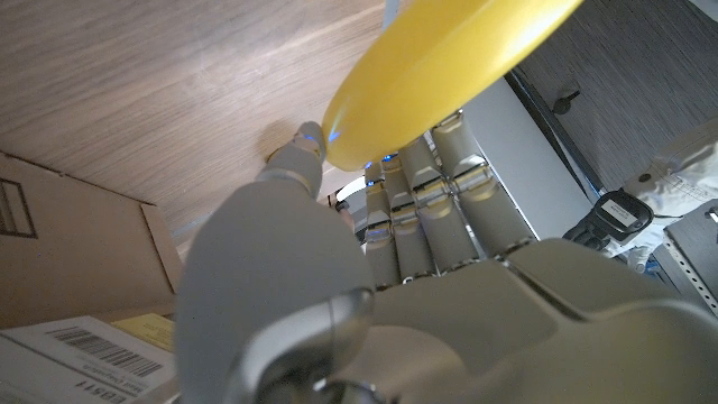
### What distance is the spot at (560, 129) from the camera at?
Relative to the camera, the spot at (560, 129) sits at a depth of 159 centimeters.

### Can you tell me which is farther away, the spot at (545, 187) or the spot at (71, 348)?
Comparing how far the spot at (545, 187) and the spot at (71, 348) are from the camera, the farther is the spot at (545, 187).

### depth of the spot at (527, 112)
Along the camera's viewing axis, the spot at (527, 112) is 170 centimeters out.

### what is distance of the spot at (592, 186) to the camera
The spot at (592, 186) appears at a camera distance of 159 centimeters.

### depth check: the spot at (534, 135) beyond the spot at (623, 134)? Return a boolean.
True

